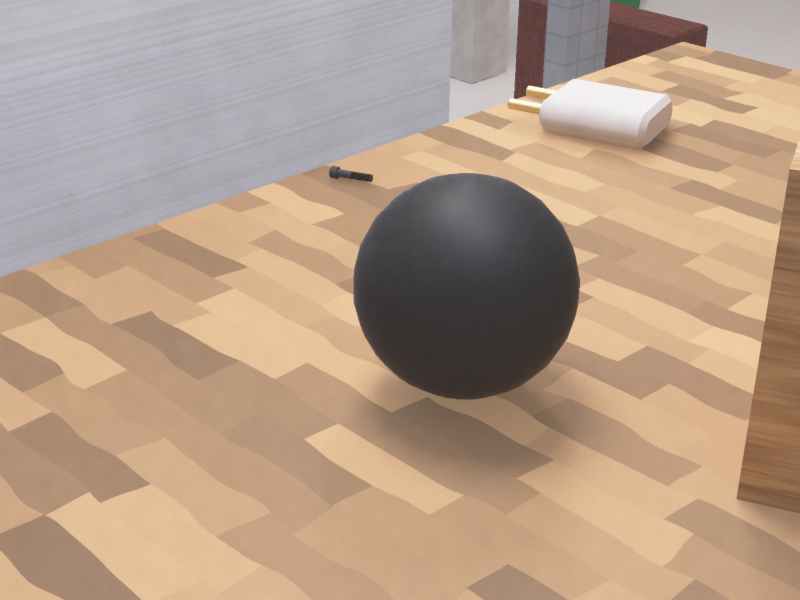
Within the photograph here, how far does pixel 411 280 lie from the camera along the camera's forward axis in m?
0.322

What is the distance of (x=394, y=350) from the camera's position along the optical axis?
332mm

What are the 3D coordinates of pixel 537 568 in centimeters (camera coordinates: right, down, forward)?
(3.1, 6.0, 29.2)

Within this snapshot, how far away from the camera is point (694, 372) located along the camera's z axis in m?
0.368

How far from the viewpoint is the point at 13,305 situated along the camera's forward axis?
39.9 centimetres

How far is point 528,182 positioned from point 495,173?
1.5 centimetres

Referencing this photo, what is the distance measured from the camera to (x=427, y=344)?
12.75 inches

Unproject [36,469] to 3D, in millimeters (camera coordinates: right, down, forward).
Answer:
(-90, 42, 324)

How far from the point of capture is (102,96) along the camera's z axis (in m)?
0.623

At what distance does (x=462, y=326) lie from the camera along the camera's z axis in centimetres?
32.0

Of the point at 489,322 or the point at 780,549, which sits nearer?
the point at 780,549

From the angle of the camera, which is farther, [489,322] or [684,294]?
[684,294]

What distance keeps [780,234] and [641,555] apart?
0.079 meters

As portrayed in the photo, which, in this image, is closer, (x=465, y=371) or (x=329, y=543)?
(x=329, y=543)

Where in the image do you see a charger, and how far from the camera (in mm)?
[600,112], 520 mm

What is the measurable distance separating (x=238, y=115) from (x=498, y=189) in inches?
14.89

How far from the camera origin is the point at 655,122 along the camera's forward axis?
52.3 centimetres

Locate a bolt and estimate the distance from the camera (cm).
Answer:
[349, 174], 48.7 cm

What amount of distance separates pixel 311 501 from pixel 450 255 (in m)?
0.069
